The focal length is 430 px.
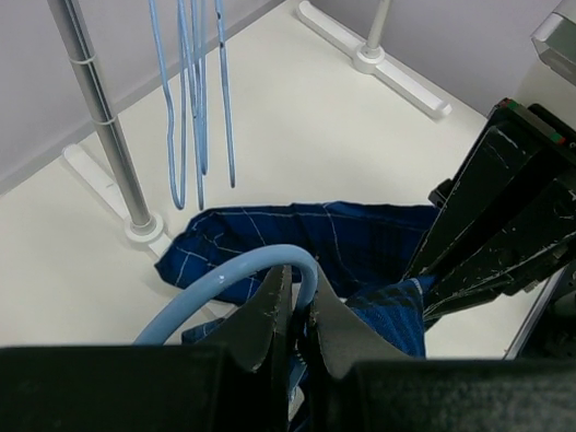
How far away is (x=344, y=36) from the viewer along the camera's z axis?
83.0 centimetres

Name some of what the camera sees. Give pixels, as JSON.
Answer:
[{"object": "hanger", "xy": [225, 279]}]

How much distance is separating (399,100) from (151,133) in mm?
450

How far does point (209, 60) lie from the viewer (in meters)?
0.80

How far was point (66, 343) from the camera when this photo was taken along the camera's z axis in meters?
0.55

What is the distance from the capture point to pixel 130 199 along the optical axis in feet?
1.74

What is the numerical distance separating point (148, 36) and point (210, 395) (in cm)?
77.1

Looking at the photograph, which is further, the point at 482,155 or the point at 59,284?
the point at 59,284

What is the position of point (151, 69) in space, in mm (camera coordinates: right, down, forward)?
(-242, -259, 757)

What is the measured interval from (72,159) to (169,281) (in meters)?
0.26

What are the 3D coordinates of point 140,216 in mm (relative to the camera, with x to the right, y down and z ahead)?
(-196, 0, 570)

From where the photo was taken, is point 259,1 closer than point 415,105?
No

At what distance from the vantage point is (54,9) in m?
0.30

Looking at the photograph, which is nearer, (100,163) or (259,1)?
(100,163)

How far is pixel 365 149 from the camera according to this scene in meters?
0.73

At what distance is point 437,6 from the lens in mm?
755

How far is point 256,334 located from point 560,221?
148 mm

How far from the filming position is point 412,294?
7.94 inches
